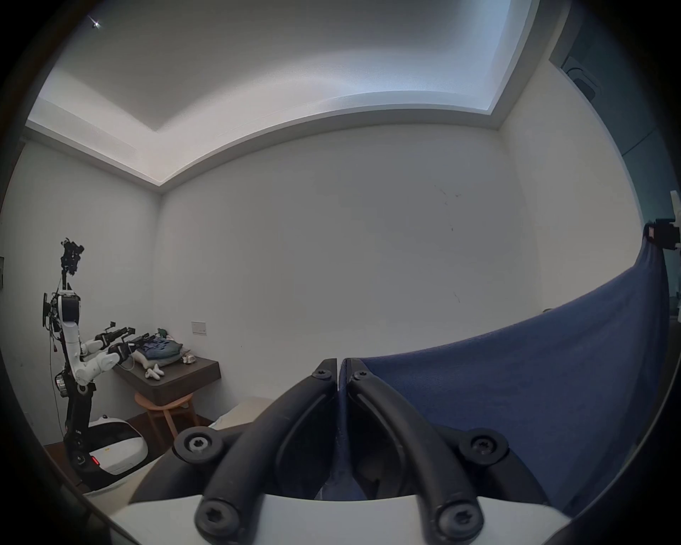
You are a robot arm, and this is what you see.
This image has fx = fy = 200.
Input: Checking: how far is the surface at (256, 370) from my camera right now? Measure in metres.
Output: Depth: 1.171 metres.
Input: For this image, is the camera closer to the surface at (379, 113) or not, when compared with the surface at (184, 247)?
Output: Yes.
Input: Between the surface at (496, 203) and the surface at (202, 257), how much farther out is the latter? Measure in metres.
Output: Depth difference is 0.321 metres.
